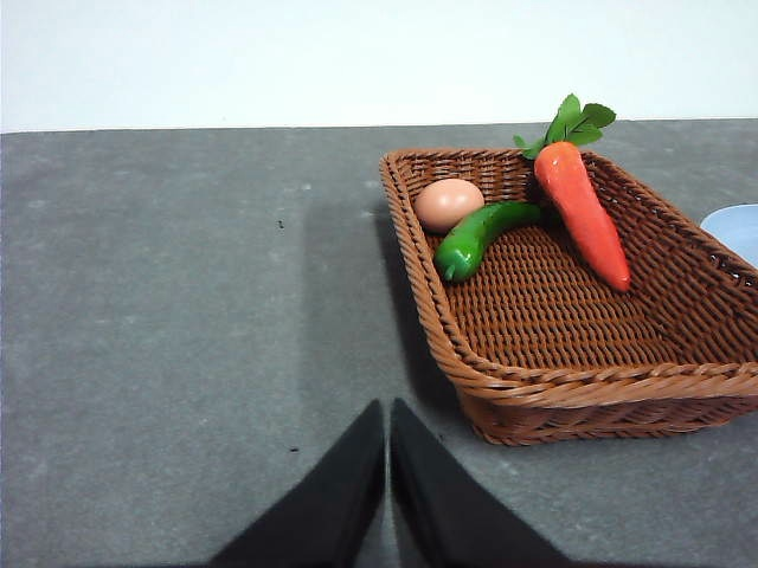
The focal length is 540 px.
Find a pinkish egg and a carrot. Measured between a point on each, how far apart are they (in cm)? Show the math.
Pinkish egg: at (448, 202), depth ≈ 41.9 cm
Carrot: at (583, 210), depth ≈ 40.3 cm
Gap across the image ≈ 9.9 cm
Depth gap = 41.9 - 40.3 = 1.6 cm
Straight-line distance = √(gap across the image² + depth gap²) = √(9.9² + 1.6²) = 10.0 cm
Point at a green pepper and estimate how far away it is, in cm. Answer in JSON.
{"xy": [480, 234], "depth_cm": 38.3}
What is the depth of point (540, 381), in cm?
21.7
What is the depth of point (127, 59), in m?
0.632
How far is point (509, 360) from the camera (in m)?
0.313
